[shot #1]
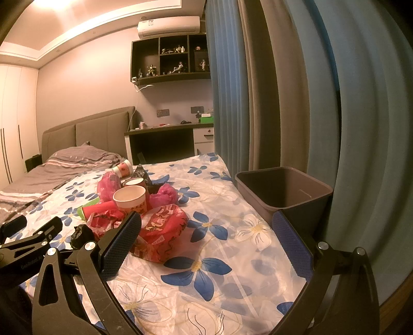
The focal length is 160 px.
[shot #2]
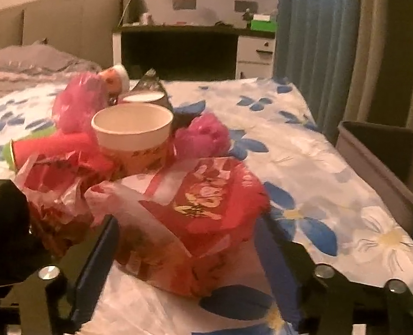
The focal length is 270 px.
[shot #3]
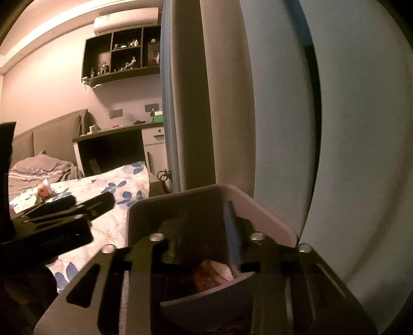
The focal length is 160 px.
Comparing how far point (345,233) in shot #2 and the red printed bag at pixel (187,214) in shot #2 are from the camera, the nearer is the red printed bag at pixel (187,214) in shot #2.
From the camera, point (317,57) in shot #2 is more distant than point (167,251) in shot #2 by 63.3 cm.
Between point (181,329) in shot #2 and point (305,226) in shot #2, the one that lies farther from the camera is point (305,226) in shot #2.
